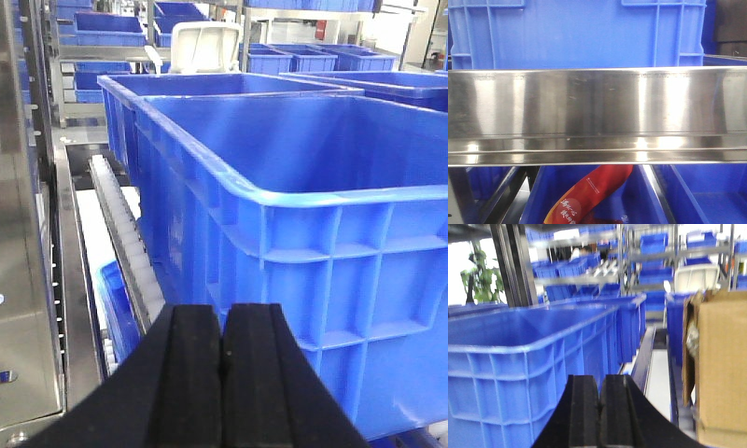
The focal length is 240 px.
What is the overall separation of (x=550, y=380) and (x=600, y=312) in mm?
347

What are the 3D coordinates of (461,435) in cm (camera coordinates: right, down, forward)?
(-15.4, 11.4, 27.6)

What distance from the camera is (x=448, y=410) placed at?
270mm

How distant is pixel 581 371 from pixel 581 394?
0.889 feet

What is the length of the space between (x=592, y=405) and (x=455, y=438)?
0.264 m

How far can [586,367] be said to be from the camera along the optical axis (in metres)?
0.391

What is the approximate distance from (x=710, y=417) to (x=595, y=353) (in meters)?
0.208

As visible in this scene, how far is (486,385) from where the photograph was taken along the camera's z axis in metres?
0.245

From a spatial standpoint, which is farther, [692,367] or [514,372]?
[692,367]

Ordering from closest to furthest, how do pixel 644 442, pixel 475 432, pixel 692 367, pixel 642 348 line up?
pixel 644 442, pixel 475 432, pixel 692 367, pixel 642 348

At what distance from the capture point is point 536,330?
66.8cm

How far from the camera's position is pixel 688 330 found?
316 millimetres

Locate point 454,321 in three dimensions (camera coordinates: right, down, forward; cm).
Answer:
(-29.0, -3.1, 48.6)

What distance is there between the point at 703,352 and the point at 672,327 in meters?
0.329

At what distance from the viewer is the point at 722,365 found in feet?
0.946

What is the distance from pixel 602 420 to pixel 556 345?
200 millimetres

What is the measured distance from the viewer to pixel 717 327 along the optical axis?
0.918 ft

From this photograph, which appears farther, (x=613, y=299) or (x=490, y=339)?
(x=613, y=299)

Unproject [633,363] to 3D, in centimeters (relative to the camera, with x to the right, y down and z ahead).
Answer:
(10.2, 7.8, 67.1)

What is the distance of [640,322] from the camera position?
0.837m

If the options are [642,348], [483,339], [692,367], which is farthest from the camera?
[642,348]

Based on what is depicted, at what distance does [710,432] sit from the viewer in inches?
12.57

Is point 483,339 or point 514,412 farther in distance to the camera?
point 483,339
